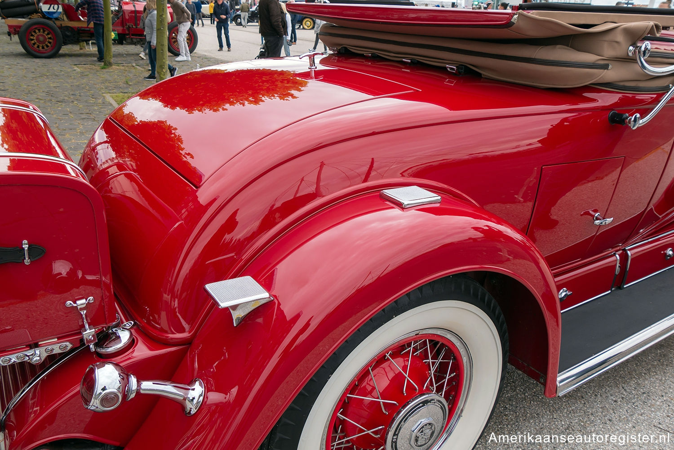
(1) Between the red painted panel at [571, 207] and the chrome trim on fender at [238, 296], what's closest to the camera?
Solution: the chrome trim on fender
(2) Taking 70 centimetres as the threshold, is pixel [279, 371] beyond it from the camera?
Solution: yes
(3) Compare pixel [457, 128] with pixel [216, 338]: which one is closer to the camera?
Solution: pixel [216, 338]
(4) Checking: how far is the chrome latch at [86, 329] from my camera right now?
Solution: 127 centimetres
(5) How far is the red painted panel at [571, 207] to the spoke of wire wheel at [408, 370]?
Solution: 76 centimetres
